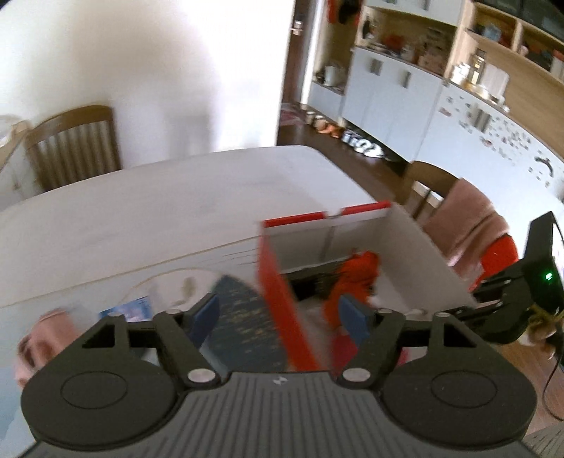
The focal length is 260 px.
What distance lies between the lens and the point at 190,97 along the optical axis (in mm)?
1067

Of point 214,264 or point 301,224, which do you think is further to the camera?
point 214,264

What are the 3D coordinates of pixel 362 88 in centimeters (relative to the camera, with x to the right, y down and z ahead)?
(79.0, -137.6, 213.3)

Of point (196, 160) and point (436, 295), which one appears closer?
point (436, 295)

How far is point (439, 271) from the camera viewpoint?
0.295m

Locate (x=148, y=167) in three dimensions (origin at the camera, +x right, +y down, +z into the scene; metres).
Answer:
(-0.303, -0.156, 0.545)

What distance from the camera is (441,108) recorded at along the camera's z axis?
1511 millimetres

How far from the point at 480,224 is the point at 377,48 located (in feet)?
7.413

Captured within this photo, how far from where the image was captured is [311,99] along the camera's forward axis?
286.2 centimetres

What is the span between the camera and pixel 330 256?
393 millimetres

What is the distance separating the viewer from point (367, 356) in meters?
0.067

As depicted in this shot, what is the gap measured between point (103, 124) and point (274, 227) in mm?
1023

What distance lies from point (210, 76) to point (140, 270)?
104.4cm

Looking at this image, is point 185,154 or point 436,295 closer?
point 436,295

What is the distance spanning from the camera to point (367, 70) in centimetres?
199.4

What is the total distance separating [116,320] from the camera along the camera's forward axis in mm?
83

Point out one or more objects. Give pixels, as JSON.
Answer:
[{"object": "cardboard box", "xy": [282, 310]}]

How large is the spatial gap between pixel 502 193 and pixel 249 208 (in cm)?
176.1
